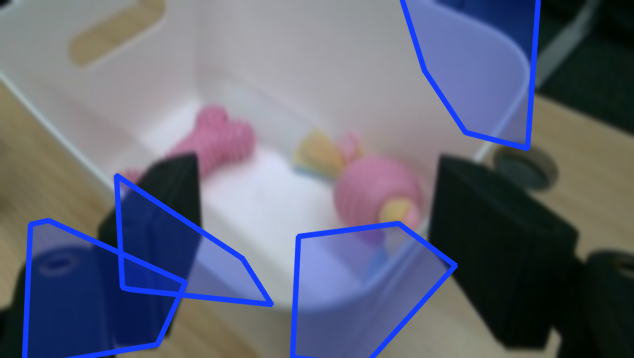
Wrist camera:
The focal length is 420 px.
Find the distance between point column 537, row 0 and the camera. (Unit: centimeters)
162.4
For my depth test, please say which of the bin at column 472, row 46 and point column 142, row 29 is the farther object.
point column 142, row 29
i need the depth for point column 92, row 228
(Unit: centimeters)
30.8
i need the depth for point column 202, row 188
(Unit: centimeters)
32.5
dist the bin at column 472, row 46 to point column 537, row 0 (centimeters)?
169.6
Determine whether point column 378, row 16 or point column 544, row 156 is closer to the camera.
point column 378, row 16
